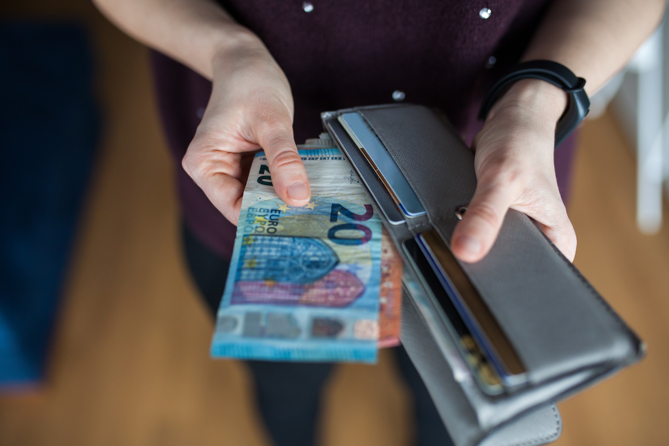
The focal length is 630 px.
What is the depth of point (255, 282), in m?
0.311
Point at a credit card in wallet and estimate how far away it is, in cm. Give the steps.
Position in the image: (473, 309)
Opposite edges: (423, 232), (520, 383)
Span in the image = sqrt((520 - 423)^2 + (383 - 232)^2) = 179 px
Actual span: about 8.2 cm
Depth = focal length * actual span / span in the image = 630 * 8.2 / 179 = 28.9 cm
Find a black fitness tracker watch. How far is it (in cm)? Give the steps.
Position in the image: (552, 77)
Opposite edges: (498, 80), (589, 103)
Span in the image = sqrt((589 - 498)^2 + (103 - 80)^2) = 94 px
Actual span: about 5.4 cm
Depth = focal length * actual span / span in the image = 630 * 5.4 / 94 = 36.2 cm
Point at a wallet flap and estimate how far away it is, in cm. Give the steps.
Position in the image: (514, 257)
Opposite edges: (382, 107), (599, 366)
Span in the image = sqrt((599 - 382)^2 + (366 - 107)^2) = 338 px
Actual span: about 15.8 cm
Depth = focal length * actual span / span in the image = 630 * 15.8 / 338 = 29.4 cm
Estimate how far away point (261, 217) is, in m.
0.338
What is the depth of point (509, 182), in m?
0.309
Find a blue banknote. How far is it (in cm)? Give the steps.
Position in the image: (304, 270)
Opposite edges: (284, 358), (330, 148)
Span in the image = sqrt((330 - 284)^2 + (358 - 148)^2) = 215 px
Actual span: about 10.8 cm
Depth = focal length * actual span / span in the image = 630 * 10.8 / 215 = 31.6 cm
